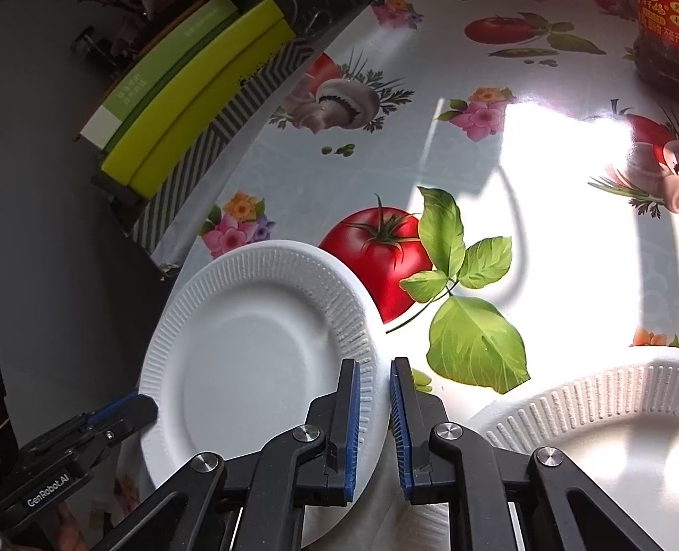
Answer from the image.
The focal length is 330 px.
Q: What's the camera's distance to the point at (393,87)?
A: roughly 21.9 centimetres
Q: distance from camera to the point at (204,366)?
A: roughly 18.4 centimetres
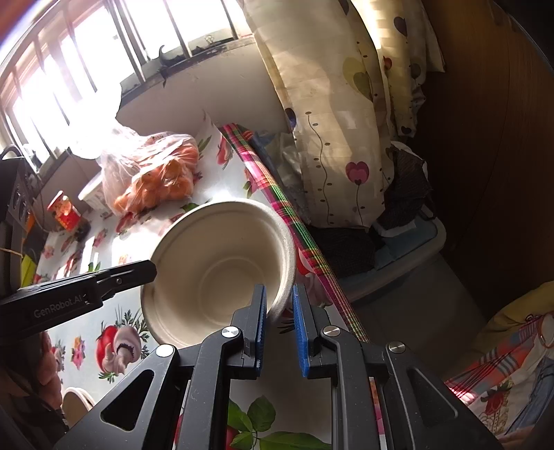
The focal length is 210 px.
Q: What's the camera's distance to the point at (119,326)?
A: roughly 18.9 centimetres
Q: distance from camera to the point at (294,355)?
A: roughly 13.6 centimetres
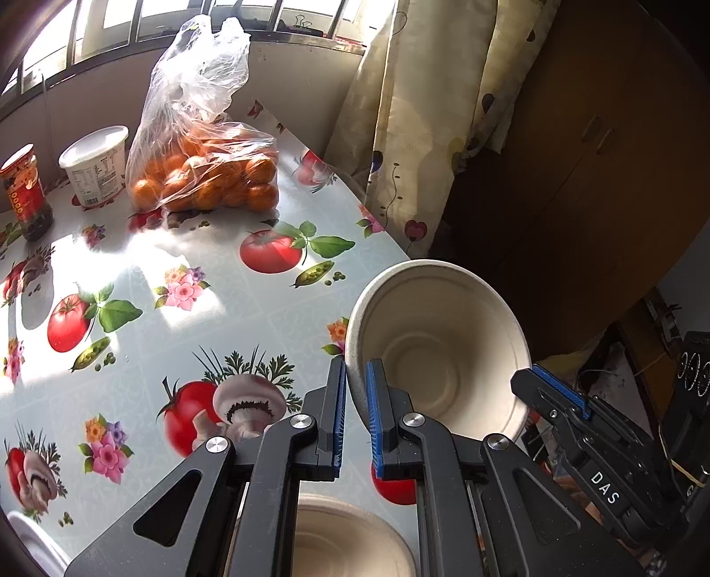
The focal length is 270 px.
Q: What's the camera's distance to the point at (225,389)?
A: roughly 18.8 centimetres
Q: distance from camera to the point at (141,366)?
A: roughly 17.1 centimetres
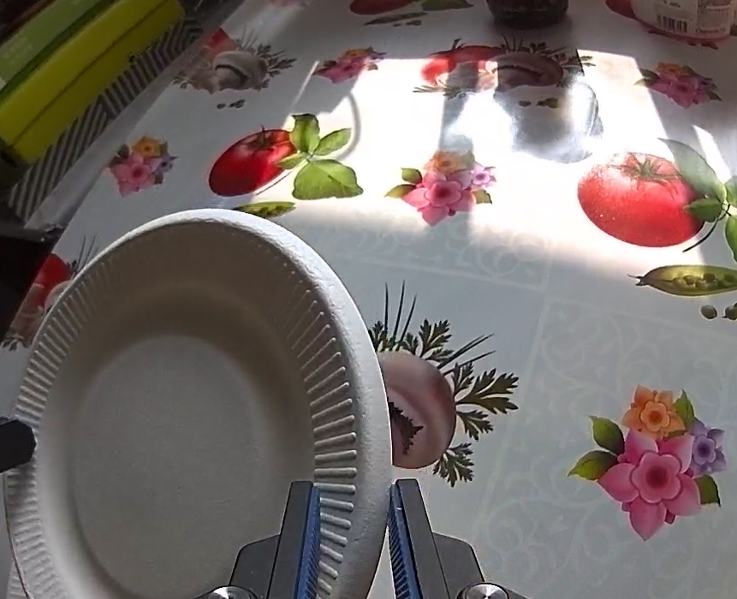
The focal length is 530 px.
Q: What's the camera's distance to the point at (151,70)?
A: roughly 52.7 centimetres
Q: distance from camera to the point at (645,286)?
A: roughly 20.8 centimetres
